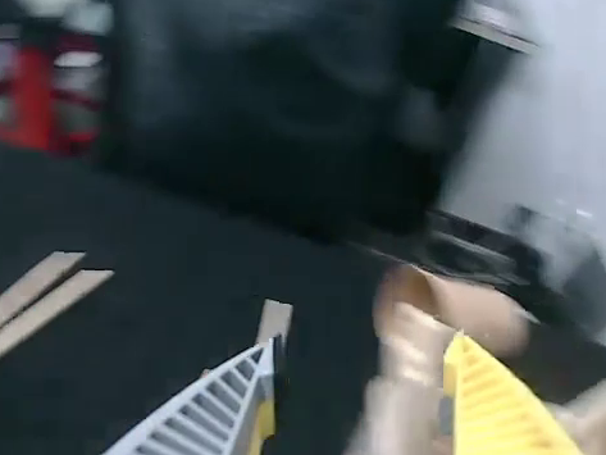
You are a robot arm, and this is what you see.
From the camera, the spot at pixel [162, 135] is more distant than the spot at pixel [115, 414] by 46.9cm.
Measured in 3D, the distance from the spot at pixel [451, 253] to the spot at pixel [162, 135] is 112.4cm.
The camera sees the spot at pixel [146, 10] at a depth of 72.1cm.
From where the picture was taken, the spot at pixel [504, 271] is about 161.4cm away.
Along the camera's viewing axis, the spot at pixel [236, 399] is 10.5cm out.
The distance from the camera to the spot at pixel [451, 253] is 171.6cm.
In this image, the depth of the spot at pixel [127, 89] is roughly 80.4cm.
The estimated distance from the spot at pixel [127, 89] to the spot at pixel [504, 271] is 118.1cm.
